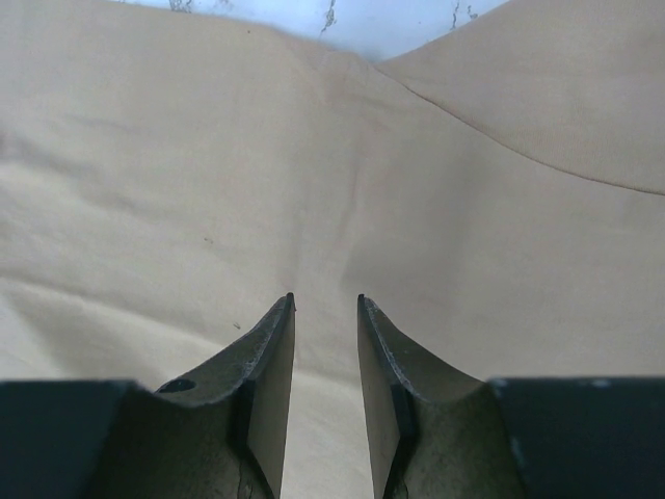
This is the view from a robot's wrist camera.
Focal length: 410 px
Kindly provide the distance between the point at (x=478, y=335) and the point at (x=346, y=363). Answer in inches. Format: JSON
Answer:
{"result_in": 2.4}
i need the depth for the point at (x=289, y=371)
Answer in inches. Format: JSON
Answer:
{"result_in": 5.0}
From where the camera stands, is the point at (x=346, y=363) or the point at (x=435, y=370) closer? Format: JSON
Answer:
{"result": "point at (x=435, y=370)"}
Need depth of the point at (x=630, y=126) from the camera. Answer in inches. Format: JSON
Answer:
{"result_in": 6.1}
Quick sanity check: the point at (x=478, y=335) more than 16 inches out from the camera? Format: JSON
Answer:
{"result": false}
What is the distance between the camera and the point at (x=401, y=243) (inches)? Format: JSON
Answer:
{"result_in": 7.0}
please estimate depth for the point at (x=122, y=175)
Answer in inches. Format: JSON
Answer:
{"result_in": 8.1}
